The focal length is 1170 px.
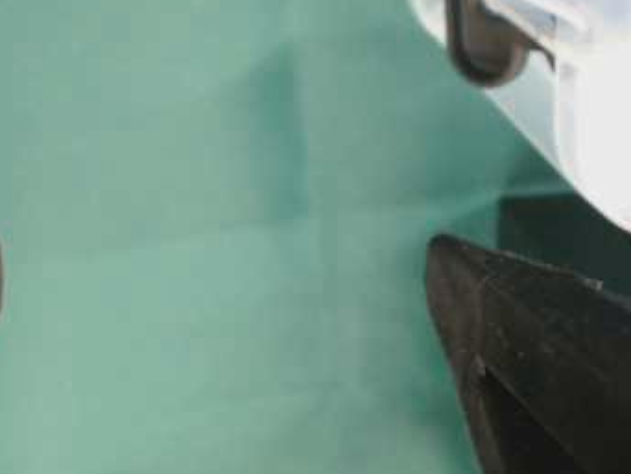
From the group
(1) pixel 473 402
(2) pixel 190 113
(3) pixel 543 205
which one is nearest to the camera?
(1) pixel 473 402

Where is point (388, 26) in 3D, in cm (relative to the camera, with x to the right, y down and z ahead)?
(2.4, -7.0, 39.3)

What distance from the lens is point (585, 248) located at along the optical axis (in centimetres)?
39.3

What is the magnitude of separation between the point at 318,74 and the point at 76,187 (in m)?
0.090

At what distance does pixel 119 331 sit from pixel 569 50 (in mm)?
228

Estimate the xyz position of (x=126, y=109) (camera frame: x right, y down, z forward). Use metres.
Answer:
(-0.063, -0.042, 0.387)

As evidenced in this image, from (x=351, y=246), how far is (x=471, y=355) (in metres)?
0.277

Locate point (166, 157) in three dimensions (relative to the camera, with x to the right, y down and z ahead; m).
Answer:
(-0.050, -0.027, 0.396)

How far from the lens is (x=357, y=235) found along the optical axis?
1.386ft

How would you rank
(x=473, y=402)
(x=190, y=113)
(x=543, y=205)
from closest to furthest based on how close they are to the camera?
1. (x=473, y=402)
2. (x=190, y=113)
3. (x=543, y=205)

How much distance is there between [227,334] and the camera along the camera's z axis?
43.0 cm

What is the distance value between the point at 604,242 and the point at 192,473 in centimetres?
17.6

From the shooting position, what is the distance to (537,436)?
0.139 meters

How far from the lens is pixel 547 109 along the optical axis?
11.08 inches

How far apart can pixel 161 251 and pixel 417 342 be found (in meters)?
0.104

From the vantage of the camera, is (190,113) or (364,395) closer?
(190,113)

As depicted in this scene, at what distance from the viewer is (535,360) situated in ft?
0.401

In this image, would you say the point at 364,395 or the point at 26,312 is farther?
the point at 364,395

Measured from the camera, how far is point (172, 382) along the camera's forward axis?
434 mm

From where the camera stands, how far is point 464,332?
0.149 metres

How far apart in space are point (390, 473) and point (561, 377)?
0.362 m

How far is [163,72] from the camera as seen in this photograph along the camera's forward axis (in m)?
0.384

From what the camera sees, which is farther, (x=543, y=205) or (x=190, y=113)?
(x=543, y=205)
